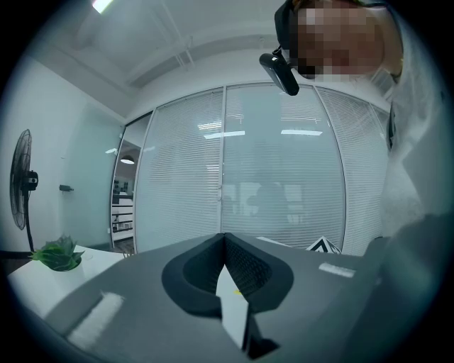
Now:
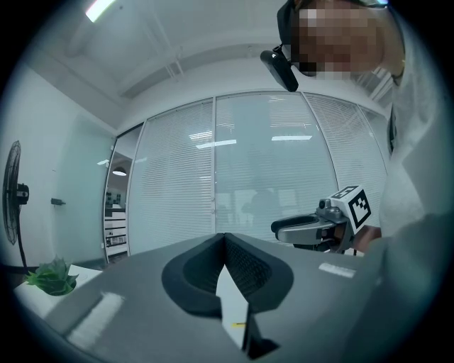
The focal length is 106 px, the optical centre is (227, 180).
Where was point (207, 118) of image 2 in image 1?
[217, 108]
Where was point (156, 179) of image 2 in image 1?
[164, 167]
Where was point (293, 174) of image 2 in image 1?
[301, 169]
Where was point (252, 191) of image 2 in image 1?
[258, 184]
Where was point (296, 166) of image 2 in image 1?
[305, 162]
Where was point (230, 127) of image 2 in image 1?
[240, 119]
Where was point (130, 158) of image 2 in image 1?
[138, 146]
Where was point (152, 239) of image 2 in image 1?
[157, 227]
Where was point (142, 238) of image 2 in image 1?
[148, 225]
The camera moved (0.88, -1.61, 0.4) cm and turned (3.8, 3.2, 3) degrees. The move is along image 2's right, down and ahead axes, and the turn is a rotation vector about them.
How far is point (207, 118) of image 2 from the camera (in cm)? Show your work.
Match in image 1: (217, 108)
Lens distortion: too large to triangulate
Depth by eye: about 107.9 cm
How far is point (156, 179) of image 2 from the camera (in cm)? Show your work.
Match in image 1: (164, 167)
Lens distortion: too large to triangulate
Depth by eye: about 101.2 cm
